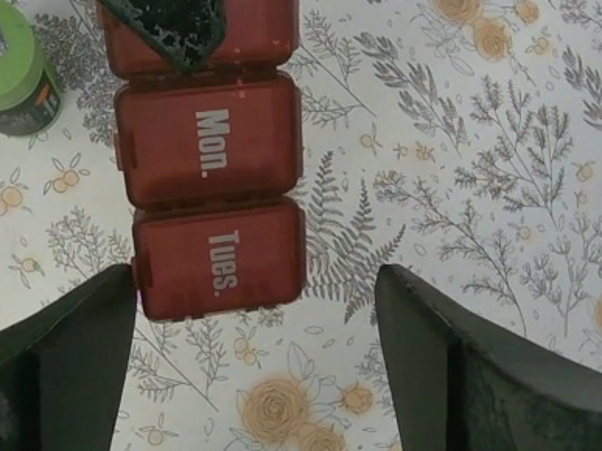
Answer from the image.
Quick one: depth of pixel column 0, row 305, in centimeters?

around 35.6 cm

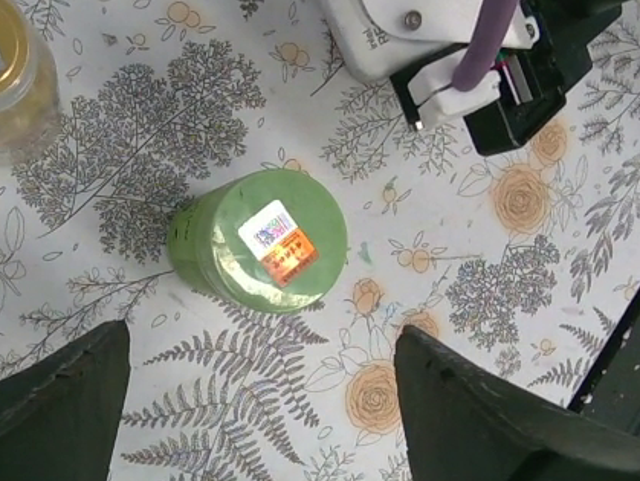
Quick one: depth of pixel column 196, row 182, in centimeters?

around 29.7 cm

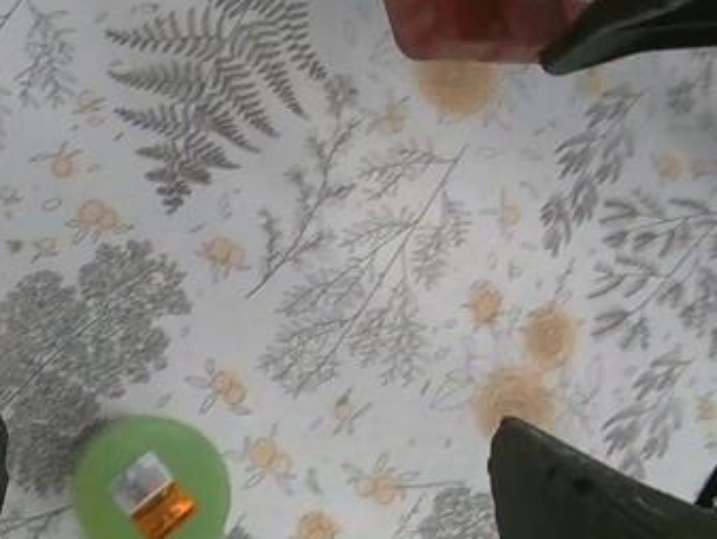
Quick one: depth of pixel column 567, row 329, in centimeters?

around 43.4 cm

